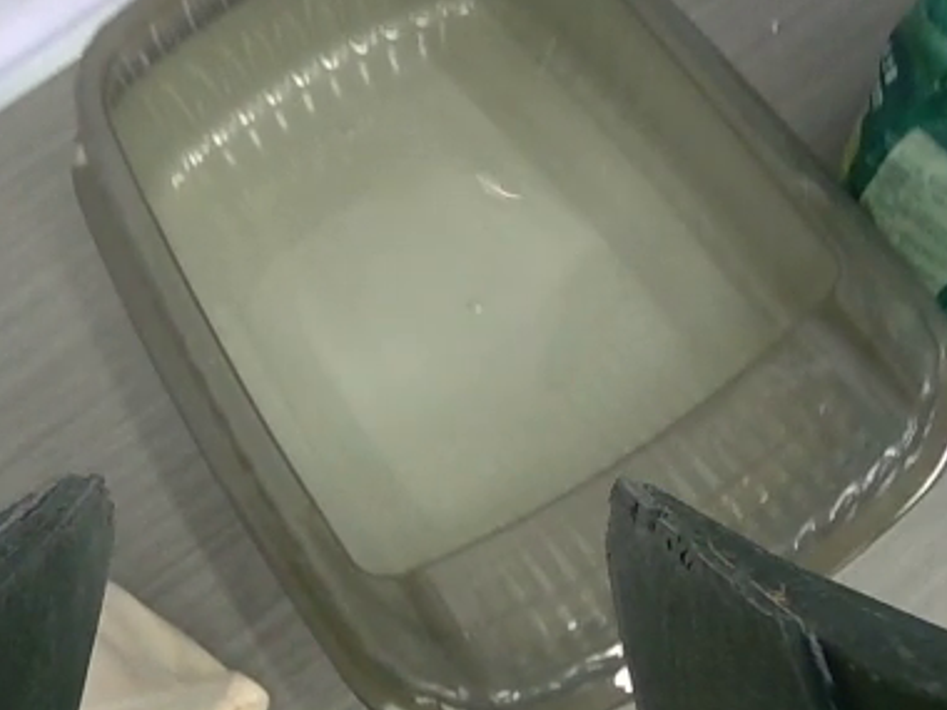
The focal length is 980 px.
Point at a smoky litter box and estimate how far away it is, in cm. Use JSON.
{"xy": [467, 250], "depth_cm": 46.7}
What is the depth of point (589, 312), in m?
0.447
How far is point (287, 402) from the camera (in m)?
0.455
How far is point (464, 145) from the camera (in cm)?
48.6
